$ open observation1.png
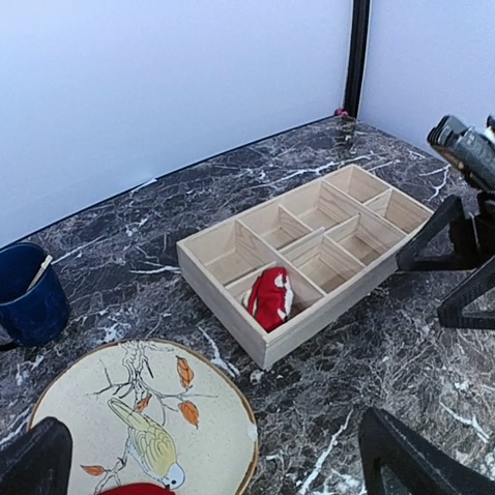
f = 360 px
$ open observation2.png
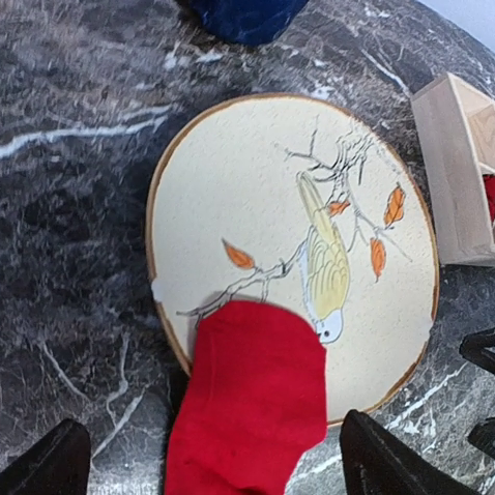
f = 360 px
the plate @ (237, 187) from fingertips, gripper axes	1.5 cm to the right, 3.7 cm up, 13.3 cm forward
